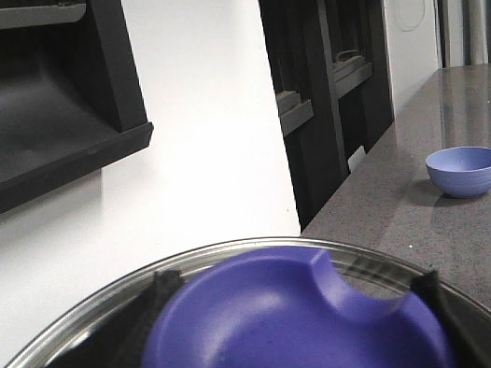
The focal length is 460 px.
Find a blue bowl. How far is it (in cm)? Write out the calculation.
Position in the image: (266, 335)
Endpoints: (151, 332), (443, 332)
Size in the image = 443 - 151 = 292 px
Physical size ≈ 5.5 cm
Depth = focal length * physical size / size in the image = 460 * 5.5 / 292 = 8.7 cm
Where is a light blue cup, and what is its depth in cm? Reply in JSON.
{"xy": [465, 179], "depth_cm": 87.8}
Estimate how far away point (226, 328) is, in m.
0.092
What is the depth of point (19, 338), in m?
0.384
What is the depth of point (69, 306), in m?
0.430
